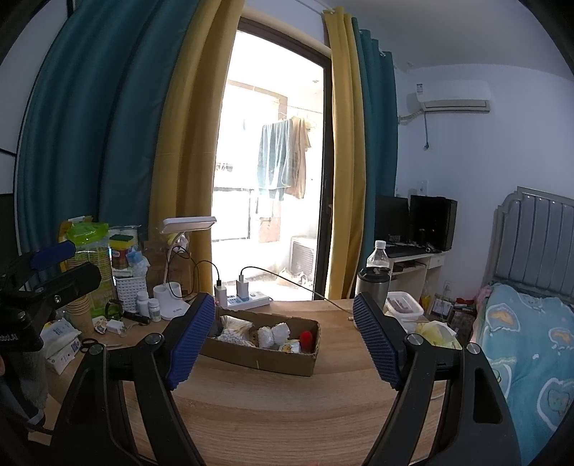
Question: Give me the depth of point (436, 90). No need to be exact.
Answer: Roughly 5 feet

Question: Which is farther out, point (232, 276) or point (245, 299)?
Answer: Point (232, 276)

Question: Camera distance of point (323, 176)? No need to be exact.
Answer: Roughly 5 feet

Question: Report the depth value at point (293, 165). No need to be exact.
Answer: Roughly 6 feet

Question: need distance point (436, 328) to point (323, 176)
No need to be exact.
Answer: Roughly 4 feet

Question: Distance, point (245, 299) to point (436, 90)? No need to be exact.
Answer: Roughly 8 feet

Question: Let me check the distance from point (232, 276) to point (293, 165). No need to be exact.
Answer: Roughly 5 feet

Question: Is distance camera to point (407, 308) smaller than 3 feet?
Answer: Yes

